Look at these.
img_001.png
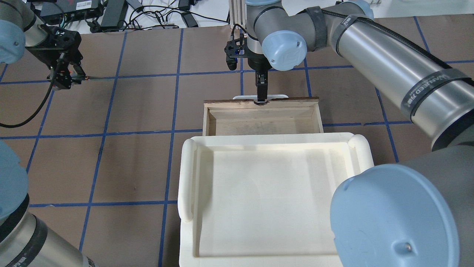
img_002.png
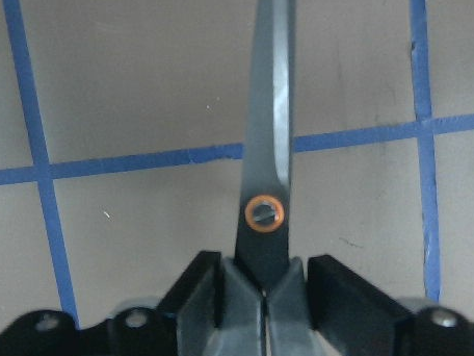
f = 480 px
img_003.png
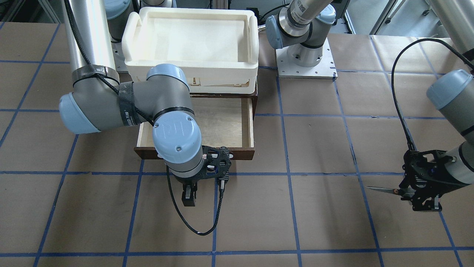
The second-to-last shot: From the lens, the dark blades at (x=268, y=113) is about 13.8 cm away.
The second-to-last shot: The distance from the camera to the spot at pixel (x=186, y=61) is 28.1 cm.
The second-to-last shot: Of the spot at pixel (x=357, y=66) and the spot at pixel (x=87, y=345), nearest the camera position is the spot at pixel (x=87, y=345).
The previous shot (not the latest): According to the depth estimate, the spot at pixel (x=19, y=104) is 28.1 cm from the camera.
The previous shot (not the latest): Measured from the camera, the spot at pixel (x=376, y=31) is 28.3 cm away.
